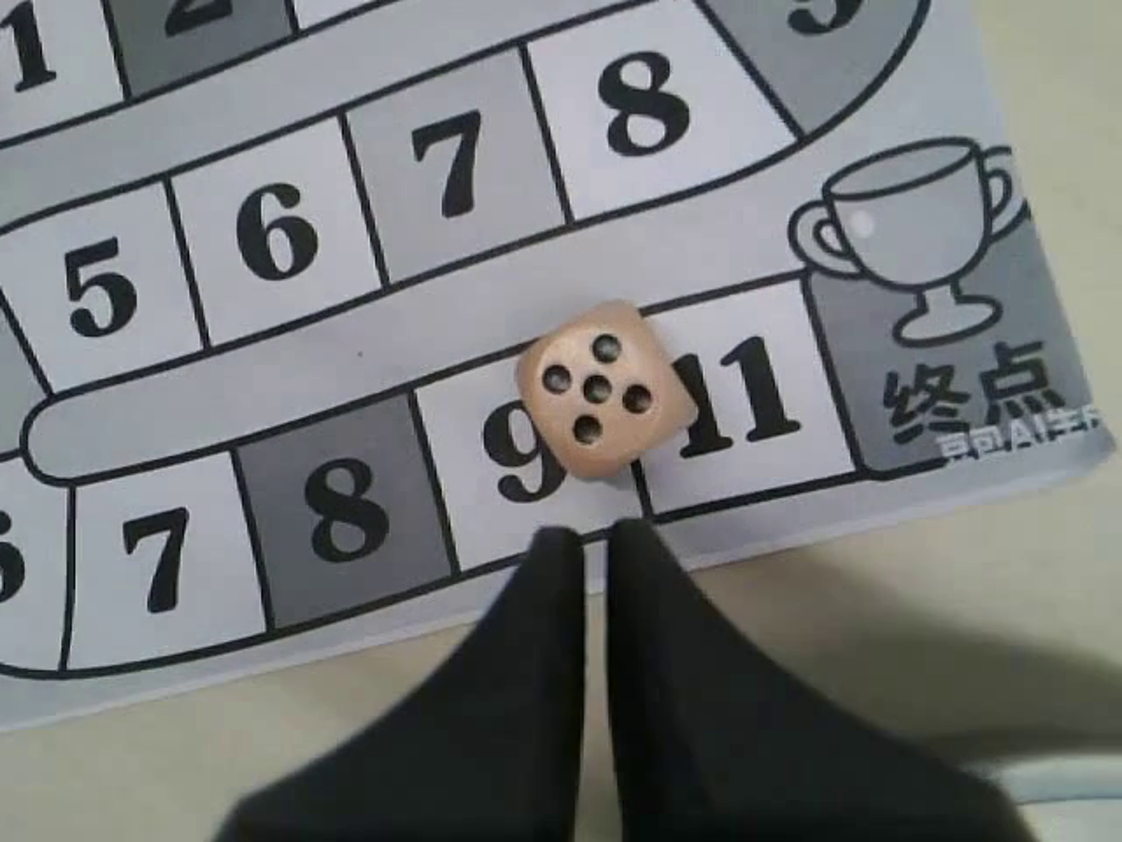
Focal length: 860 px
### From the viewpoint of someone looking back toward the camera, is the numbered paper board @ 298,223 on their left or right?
Right

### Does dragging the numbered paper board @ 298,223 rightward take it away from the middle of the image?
No

